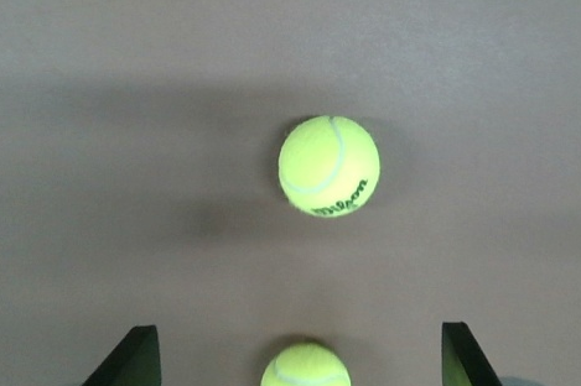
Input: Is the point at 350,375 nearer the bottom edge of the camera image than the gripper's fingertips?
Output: yes
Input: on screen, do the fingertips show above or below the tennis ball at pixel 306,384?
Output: above
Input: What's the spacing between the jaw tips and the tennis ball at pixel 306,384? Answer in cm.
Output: approximately 19.3cm
